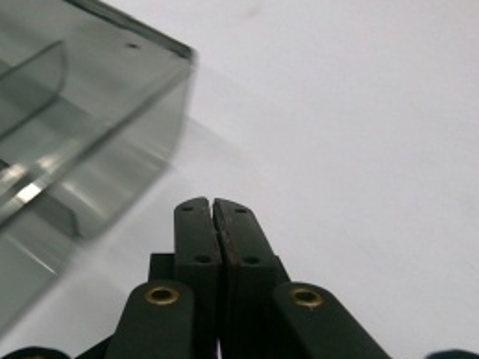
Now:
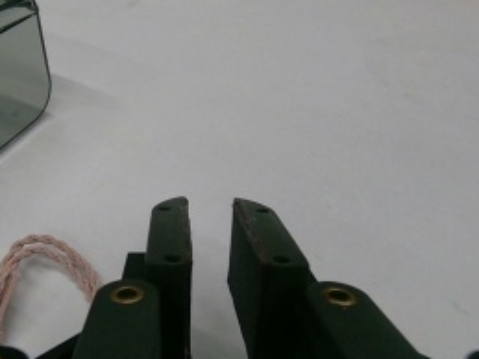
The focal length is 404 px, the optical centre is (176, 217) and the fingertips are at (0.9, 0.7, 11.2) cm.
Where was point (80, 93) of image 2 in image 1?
[202, 139]
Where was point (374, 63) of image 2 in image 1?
out of view
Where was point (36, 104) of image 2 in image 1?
[162, 156]
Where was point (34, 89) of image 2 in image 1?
[164, 137]
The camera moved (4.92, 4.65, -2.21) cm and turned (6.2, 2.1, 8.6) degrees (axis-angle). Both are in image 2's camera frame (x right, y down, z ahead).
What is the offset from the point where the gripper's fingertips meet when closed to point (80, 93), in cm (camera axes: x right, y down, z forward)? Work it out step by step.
Match in image 1: (202, 139)
Lens distortion: small
With the camera's turn undone = (202, 139) rotated by (-6.2, -2.1, -8.6) degrees = (178, 182)
Parallax in x = 178 - 80 = 98 px
Pixels from centre = 178 - 176 = 2 px
Depth = (focal length * move right - pixels from centre * move ahead) / parallax = (404 * 4.92 - 2 * (-2.21)) / 98 = (1987.68 - (-4.42)) / 98 = 1992.1 / 98 = 20.3 cm
Right of the camera = (x - centre x) * depth / focal length = (80 - 176) * 20.3 / 404 = -4.8 cm
Down from the camera = (y - centre y) * depth / focal length = (93 - 217) * 20.3 / 404 = -6.2 cm
Offset = (right, down, depth) - fingertips = (-4.8, -6.2, 20.3) - (0.9, 0.7, 11.2) = (-5.7, -6.9, 9.1) cm
Would the fingertips close on that exact spot? no
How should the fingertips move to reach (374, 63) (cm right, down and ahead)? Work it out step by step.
Match in image 1: out of view, so can't triangulate
Estimated depth: about 23.6 cm
Right of the camera: about 11.7 cm
Down from the camera: about -9.1 cm
Offset = (right, down, depth) - fingertips = (11.7, -9.1, 23.6) - (0.9, 0.7, 11.2) = (10.8, -9.8, 12.4) cm
Would the fingertips close on that exact spot? no
